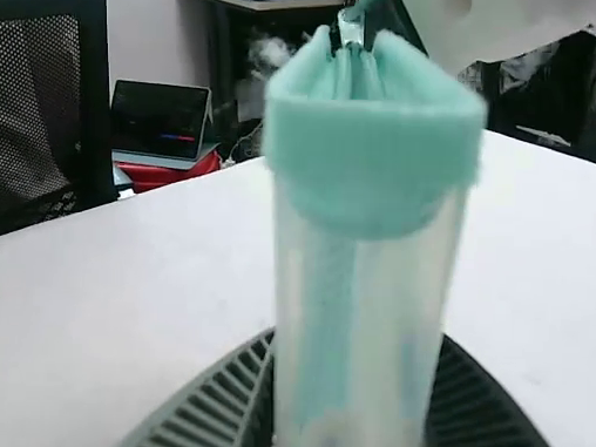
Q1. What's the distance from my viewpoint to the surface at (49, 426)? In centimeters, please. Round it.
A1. 29

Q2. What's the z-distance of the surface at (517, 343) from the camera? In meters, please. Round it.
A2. 0.35

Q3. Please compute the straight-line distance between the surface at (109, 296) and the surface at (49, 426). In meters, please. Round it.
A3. 0.12

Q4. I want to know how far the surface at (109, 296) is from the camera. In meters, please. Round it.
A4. 0.40

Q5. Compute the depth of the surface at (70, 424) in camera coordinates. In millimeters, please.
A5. 296

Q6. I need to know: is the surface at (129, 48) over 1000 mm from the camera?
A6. Yes

